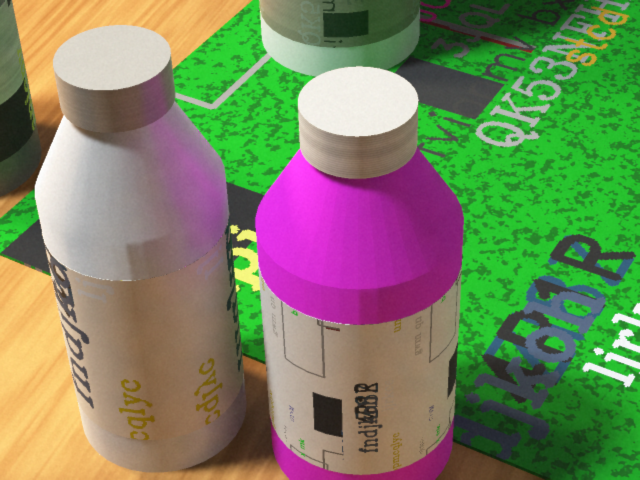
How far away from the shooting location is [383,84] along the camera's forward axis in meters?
0.35

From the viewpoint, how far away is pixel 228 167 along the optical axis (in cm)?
53.3

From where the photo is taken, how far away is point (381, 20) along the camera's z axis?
0.56 meters

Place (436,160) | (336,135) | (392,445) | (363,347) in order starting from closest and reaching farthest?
(336,135) < (363,347) < (392,445) < (436,160)

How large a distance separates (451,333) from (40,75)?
273 millimetres

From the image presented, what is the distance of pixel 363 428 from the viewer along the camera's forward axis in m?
0.39

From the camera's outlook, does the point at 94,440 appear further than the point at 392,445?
Yes

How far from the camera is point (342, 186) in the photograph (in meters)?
0.35

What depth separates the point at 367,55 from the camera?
571mm

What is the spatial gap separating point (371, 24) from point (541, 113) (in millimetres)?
77

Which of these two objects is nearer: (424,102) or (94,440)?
(94,440)

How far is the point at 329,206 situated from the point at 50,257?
0.276 feet

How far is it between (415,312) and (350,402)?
0.04m

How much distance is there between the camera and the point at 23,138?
0.52 m

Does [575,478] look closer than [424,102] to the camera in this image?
Yes

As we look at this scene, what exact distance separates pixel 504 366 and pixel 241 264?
102 mm

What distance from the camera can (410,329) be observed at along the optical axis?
14.33 inches

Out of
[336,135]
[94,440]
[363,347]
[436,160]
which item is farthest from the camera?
[436,160]

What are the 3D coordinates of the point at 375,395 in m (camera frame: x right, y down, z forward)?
(0.015, 0.042, 0.376)

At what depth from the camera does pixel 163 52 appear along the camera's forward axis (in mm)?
355

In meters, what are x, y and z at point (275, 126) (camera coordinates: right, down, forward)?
(-0.018, -0.045, 0.552)

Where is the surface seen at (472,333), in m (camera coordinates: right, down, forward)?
(0.050, 0.031, 0.461)

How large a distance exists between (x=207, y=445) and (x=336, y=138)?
0.13 meters
